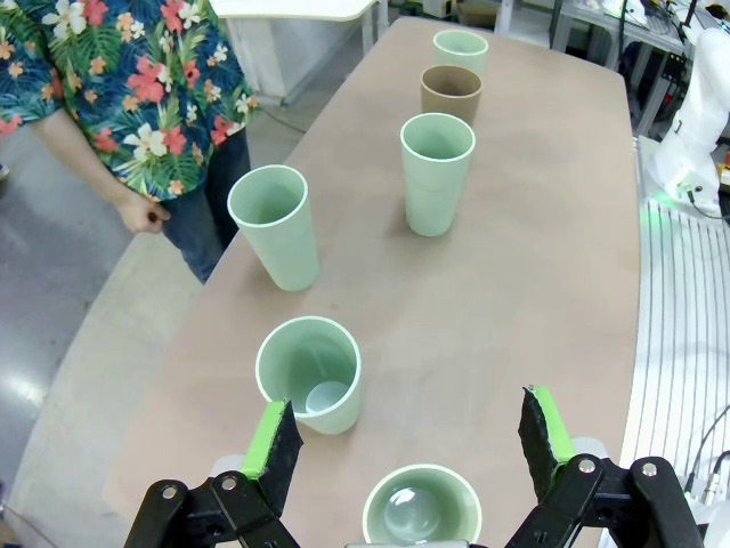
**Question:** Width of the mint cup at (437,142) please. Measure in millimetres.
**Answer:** about 73 millimetres

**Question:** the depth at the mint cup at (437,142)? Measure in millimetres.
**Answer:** about 517 millimetres

